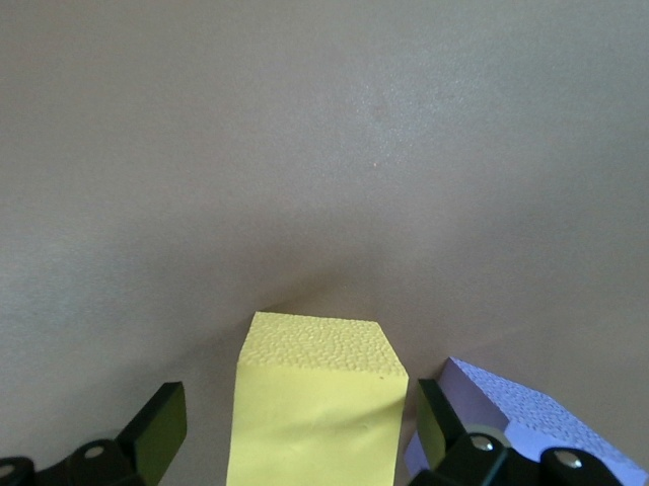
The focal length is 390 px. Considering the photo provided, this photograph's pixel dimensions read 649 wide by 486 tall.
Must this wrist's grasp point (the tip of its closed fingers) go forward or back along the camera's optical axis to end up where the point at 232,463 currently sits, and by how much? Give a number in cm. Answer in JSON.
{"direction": "back", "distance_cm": 2.4}

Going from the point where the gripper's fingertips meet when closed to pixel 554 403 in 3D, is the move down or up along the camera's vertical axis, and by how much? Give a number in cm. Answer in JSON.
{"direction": "down", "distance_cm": 2.0}

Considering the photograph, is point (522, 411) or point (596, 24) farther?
point (596, 24)

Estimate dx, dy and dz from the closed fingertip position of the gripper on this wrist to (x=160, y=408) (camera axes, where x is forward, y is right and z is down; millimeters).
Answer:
(-35, -44, -6)

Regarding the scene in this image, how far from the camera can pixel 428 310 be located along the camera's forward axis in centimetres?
19.7

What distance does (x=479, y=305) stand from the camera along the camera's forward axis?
19.8 centimetres

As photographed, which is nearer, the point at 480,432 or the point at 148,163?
the point at 480,432

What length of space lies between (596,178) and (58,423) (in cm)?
29.4

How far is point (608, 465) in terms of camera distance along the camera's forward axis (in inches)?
5.87

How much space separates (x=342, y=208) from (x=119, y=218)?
0.104 m

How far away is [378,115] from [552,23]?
0.094m

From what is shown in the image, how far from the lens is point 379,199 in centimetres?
18.9

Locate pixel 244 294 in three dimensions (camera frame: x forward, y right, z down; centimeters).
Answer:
(19.0, -4.0, 2.4)

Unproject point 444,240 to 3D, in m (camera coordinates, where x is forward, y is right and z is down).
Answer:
(0.193, 0.058, -0.002)

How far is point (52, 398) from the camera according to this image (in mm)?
189

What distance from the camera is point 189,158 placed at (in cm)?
18.1

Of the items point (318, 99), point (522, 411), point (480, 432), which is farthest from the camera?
point (318, 99)

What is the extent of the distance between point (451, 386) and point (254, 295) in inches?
4.14

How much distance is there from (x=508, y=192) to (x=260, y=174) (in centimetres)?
12.1

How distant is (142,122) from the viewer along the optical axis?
17.8 cm

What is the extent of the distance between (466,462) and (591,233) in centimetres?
15.4

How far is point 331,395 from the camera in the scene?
13.9 cm

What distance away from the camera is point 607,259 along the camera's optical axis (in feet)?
0.656

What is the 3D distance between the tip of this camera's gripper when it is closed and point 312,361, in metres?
0.025

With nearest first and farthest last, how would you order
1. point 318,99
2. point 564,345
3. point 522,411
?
point 522,411 → point 318,99 → point 564,345

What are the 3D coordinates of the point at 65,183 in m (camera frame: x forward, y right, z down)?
(0.179, -0.120, -0.028)

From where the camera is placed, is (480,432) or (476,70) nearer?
(480,432)
